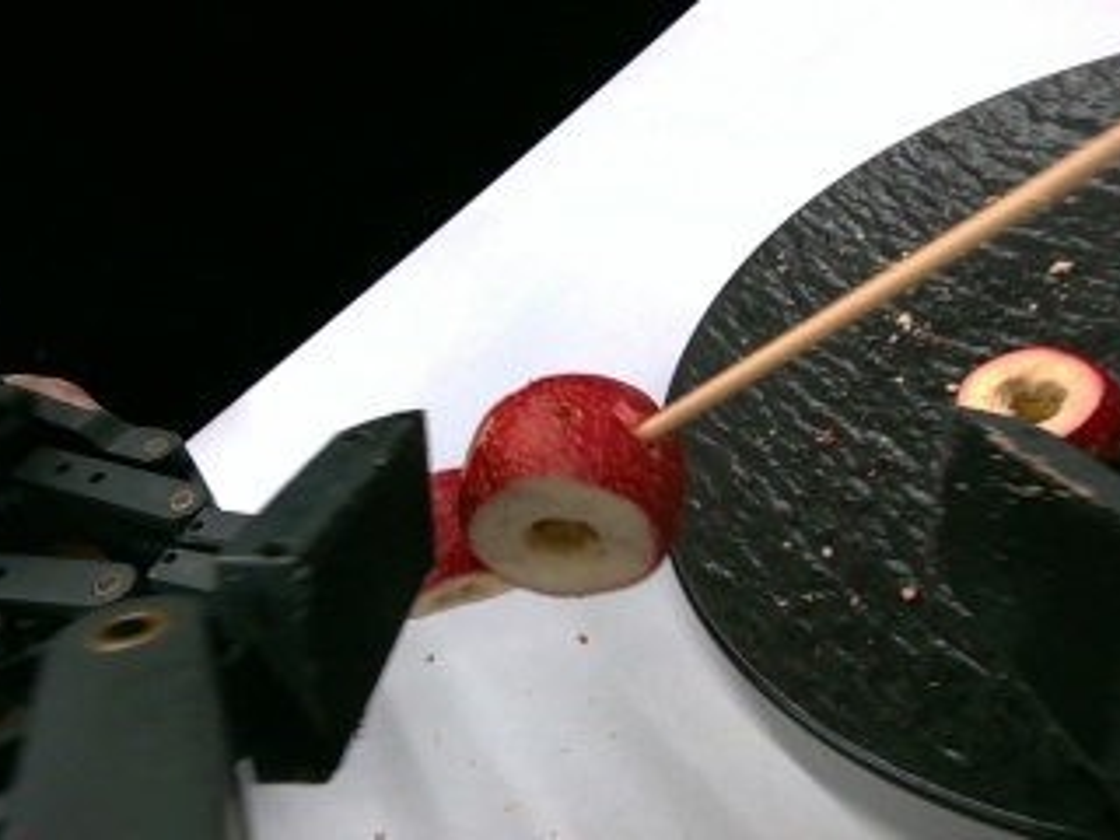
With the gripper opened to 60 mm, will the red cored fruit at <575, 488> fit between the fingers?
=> yes
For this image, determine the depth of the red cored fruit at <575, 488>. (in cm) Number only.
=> 10.4
